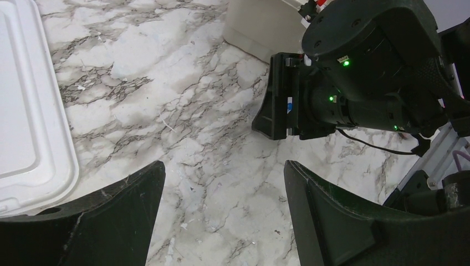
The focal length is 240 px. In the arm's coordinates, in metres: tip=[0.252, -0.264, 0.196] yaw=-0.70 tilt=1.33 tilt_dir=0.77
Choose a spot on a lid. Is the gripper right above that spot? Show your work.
Lid: pixel (38, 157)
Where the gripper would land: (178, 207)
Offset right in the image: about -0.157 m
Offset up in the image: about 0.043 m
Image right, in the arm's axes = (cos(yaw), sin(yaw)) = (cos(-0.70), sin(-0.70)) = (0.765, -0.644)
Image up, in the arm's axes = (-sin(yaw), cos(yaw)) = (0.644, 0.765)
Move = offset right * image right + offset up * image up = -0.157 * (0.765, -0.644) + 0.043 * (0.644, 0.765) = (-0.092, 0.134) m
Goal = tip + move = (0.252, -0.264) + (-0.092, 0.134) = (0.160, -0.130) m
Distance to move = sqrt((-0.092)^2 + 0.134^2) = 0.163 m
Lined up (within 0.02 m)? 0.163 >= 0.02, so no
